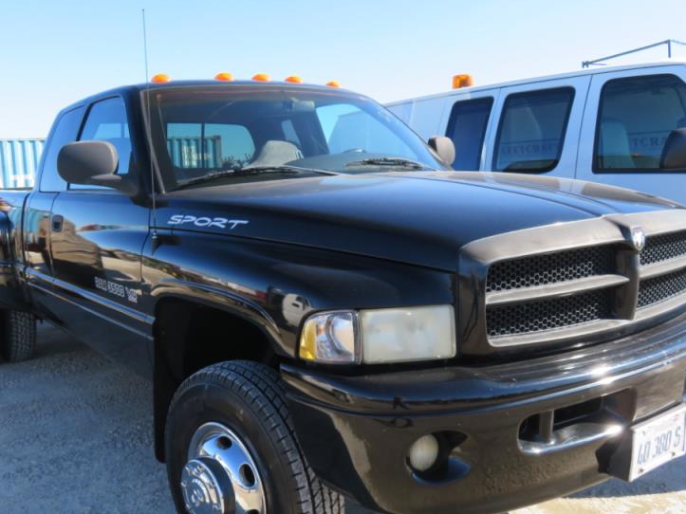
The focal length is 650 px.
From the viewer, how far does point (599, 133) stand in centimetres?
441

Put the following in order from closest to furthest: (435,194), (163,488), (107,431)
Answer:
(435,194) → (163,488) → (107,431)

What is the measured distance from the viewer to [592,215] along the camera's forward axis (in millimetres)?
2047

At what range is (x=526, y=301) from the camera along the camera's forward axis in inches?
73.2

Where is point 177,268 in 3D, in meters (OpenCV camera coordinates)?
(-0.60, 0.04, 2.33)

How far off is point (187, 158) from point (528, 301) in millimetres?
1633

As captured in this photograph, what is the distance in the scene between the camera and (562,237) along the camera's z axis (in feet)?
6.25

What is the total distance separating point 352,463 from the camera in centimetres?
172

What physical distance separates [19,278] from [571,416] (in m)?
3.48

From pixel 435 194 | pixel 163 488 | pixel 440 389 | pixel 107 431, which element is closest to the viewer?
pixel 440 389

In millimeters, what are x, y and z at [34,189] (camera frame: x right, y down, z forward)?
(-1952, -430, 3998)

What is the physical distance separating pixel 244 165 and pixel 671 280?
175cm

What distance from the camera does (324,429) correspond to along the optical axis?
1741 mm

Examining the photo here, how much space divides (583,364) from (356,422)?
686mm

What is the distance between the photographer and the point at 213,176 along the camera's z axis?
271cm

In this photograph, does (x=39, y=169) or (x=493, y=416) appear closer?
(x=493, y=416)

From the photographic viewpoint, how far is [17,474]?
3046 millimetres

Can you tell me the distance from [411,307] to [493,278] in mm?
263

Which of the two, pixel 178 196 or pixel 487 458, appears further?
pixel 178 196

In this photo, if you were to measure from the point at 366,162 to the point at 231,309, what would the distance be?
122 centimetres

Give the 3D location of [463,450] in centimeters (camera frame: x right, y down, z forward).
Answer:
(32, 51, 174)

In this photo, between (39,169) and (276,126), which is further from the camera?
(39,169)

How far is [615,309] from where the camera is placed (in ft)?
6.82
